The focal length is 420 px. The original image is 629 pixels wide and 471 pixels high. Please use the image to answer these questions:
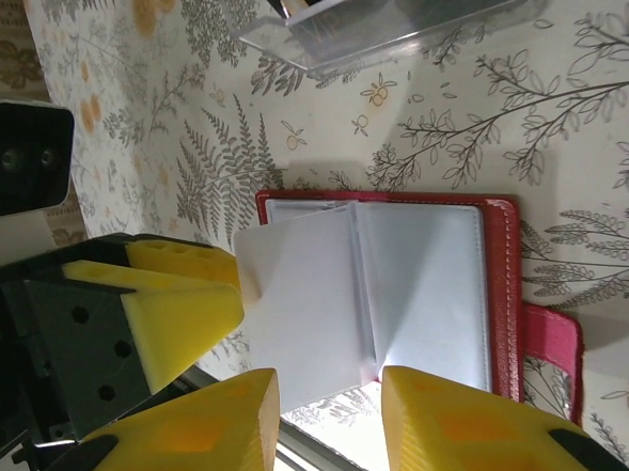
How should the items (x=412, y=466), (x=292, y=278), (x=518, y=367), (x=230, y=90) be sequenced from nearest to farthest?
(x=412, y=466), (x=518, y=367), (x=292, y=278), (x=230, y=90)

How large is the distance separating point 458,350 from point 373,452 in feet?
0.378

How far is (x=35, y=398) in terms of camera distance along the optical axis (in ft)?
0.498

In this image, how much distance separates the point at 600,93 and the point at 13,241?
0.720 ft

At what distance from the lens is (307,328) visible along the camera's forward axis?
19.2cm

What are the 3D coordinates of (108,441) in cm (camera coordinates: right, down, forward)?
(-3.1, 3.1, 6.3)

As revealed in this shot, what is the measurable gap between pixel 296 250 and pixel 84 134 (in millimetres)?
439

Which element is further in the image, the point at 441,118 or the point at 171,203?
the point at 171,203

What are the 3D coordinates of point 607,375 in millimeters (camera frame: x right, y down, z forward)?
(100, 48, 140)

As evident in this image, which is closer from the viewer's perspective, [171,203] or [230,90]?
[230,90]

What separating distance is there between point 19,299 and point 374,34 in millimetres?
158

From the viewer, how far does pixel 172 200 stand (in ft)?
1.199

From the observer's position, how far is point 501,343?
0.158m

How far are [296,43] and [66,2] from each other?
0.399m

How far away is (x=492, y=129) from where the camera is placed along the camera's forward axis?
146 mm

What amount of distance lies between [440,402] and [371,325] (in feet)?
0.454

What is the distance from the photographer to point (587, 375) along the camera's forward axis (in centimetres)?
14.5

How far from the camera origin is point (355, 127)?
0.632 ft

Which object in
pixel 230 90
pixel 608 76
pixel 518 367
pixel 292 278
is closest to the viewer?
pixel 608 76

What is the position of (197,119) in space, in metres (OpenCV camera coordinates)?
(-0.084, -0.083, 0.297)

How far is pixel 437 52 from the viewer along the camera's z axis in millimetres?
153

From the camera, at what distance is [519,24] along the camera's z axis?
0.130 m

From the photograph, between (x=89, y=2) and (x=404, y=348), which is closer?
(x=404, y=348)
